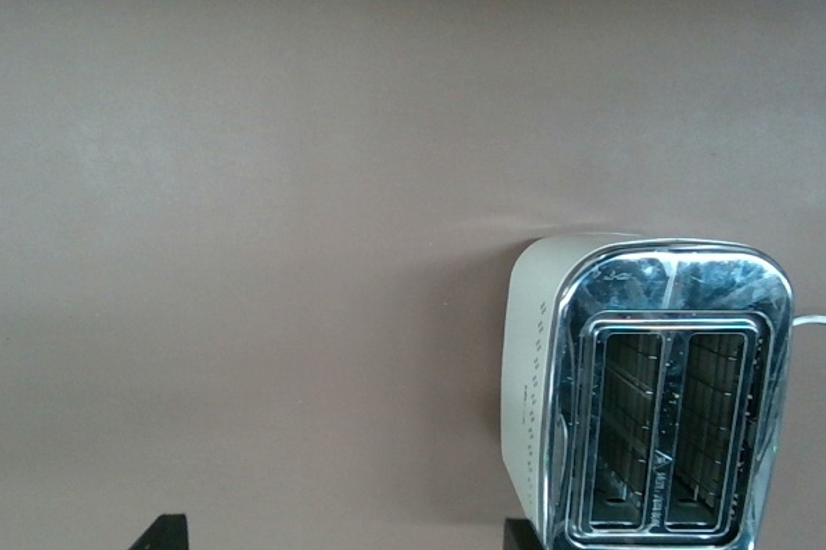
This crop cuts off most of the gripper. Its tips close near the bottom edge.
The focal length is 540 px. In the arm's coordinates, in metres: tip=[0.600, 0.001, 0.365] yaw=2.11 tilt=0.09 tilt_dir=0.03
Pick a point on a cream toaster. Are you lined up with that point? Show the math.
Cream toaster: at (653, 416)
Going straight down, the gripper lands at: (386, 325)
Gap right in the picture ≈ 0.181 m
Gap up in the picture ≈ -0.033 m
Picture right, in the arm's axes = (cos(yaw), sin(yaw)) = (cos(2.11), sin(2.11)) = (-0.513, 0.858)
Picture up, in the arm's axes = (-sin(yaw), cos(yaw)) = (-0.858, -0.513)
Move = gap right × picture right + gap up × picture up = 0.181 × (-0.513, 0.858) + (-0.033) × (-0.858, -0.513) = (-0.065, 0.172) m
Goal = tip + move = (0.600, 0.001) + (-0.065, 0.172) = (0.535, 0.173) m
Distance to move = √((-0.065)² + 0.172²) = 0.184 m
Lined up (within 0.02 m)? 0.184 ≥ 0.02, so no
